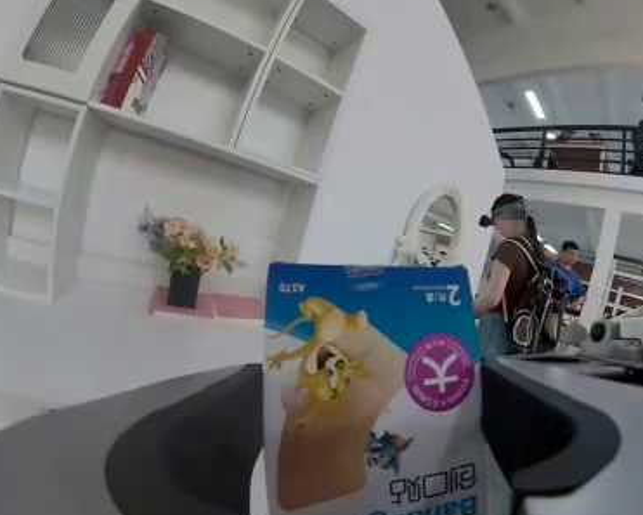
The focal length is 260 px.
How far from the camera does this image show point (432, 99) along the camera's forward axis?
130.1 centimetres

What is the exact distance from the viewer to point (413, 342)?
3.13 inches

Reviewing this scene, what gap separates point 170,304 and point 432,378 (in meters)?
0.876

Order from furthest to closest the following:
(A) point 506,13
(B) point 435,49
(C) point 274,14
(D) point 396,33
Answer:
(A) point 506,13
(B) point 435,49
(D) point 396,33
(C) point 274,14

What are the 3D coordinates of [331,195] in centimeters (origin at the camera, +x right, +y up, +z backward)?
(4.2, 27.8, -114.5)

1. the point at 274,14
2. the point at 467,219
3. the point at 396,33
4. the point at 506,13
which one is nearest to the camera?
the point at 274,14

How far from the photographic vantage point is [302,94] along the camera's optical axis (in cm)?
86.7

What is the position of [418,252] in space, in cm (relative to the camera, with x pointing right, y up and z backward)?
(49.9, 2.5, -128.2)

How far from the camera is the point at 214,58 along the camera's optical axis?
74.3cm

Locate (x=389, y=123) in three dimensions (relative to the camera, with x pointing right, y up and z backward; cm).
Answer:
(32.6, 68.4, -119.8)

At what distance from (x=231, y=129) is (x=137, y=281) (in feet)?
1.983

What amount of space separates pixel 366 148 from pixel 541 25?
501.9 cm

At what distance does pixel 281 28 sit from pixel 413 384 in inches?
37.08

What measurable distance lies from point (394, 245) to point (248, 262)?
0.788 metres

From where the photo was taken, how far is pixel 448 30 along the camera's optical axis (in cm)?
123.0

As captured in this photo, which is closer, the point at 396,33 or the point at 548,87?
the point at 396,33

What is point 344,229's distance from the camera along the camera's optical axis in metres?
1.224

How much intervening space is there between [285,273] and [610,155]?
16.191 feet

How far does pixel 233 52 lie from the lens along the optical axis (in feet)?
2.266

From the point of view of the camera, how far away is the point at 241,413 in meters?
0.070

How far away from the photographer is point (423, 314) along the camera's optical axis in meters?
0.083

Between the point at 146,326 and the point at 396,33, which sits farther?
the point at 396,33
